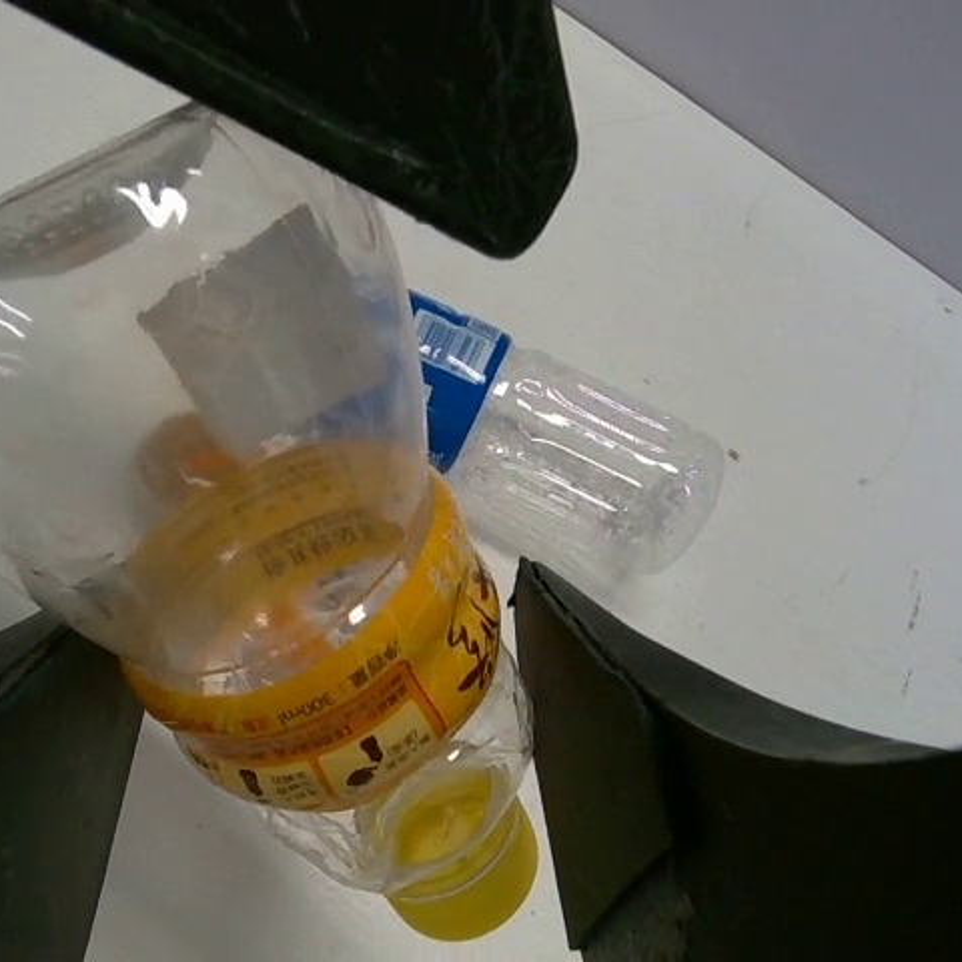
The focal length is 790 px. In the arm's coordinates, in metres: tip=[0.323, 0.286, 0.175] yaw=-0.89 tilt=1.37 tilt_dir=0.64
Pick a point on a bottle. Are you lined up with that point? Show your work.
Bottle: pixel (568, 471)
Going straight down, the gripper lands at: (338, 580)
Offset right in the image ≈ 0.111 m
Offset up in the image ≈ 0.099 m
Image right, in the arm's axes = (cos(yaw), sin(yaw)) = (cos(-0.89), sin(-0.89)) = (0.629, -0.777)
Image up, in the arm's axes = (-sin(yaw), cos(yaw)) = (0.777, 0.629)
Move = offset right · image right + offset up · image up = 0.111 · (0.629, -0.777) + 0.099 · (0.777, 0.629) = (0.147, -0.024) m
Target = tip + move = (0.323, 0.286) + (0.147, -0.024) = (0.470, 0.262) m
Length of the move = √(0.147² + (-0.024)²) = 0.149 m
Lined up (within 0.02 m)? 0.149 ≥ 0.02, so no
